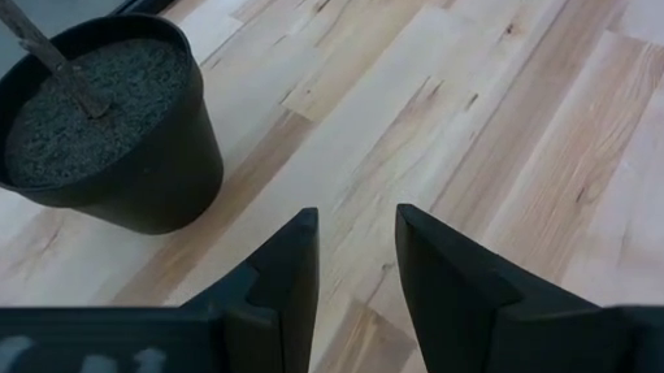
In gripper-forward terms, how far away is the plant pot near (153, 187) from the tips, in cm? 10.6 cm
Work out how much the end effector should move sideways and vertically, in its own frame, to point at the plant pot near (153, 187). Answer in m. left: 0.097 m / down: 0.039 m
